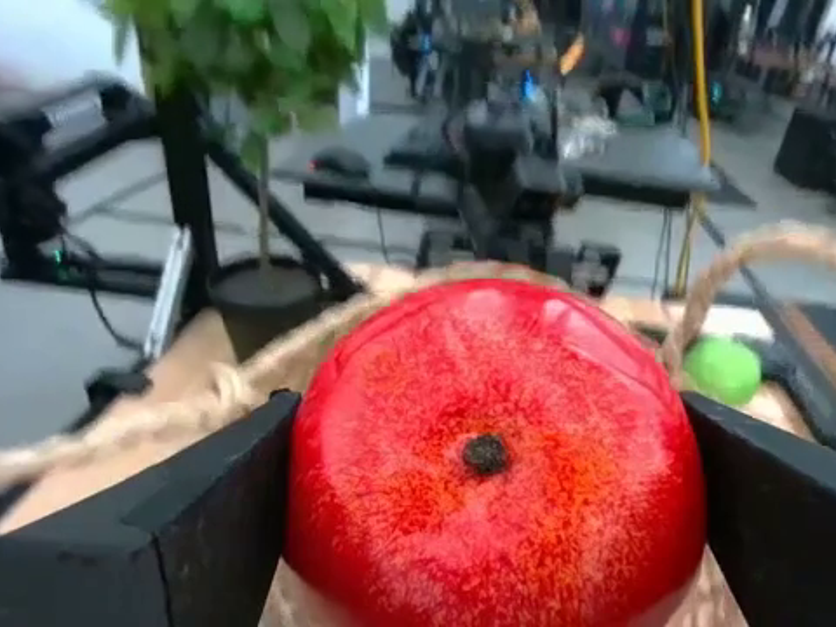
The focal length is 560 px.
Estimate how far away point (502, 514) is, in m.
0.077
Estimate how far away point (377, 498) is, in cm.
7.9
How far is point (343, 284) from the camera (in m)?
0.684
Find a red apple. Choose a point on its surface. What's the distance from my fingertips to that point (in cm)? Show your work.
Where the fingertips would meet: pixel (496, 413), depth ≈ 10.9 cm
Red apple: pixel (498, 488), depth ≈ 7.9 cm
Ahead = object depth - fingertip depth = 7.9 - 10.9 = -3.0 cm
Right of the fingertips ≈ -0.3 cm
Down from the fingertips ≈ 0.6 cm
Distance = sqrt(ahead^2 + right^2 + down^2) = sqrt((-3.0)^2 + (-0.3)^2 + 0.6^2) = 3.1 cm
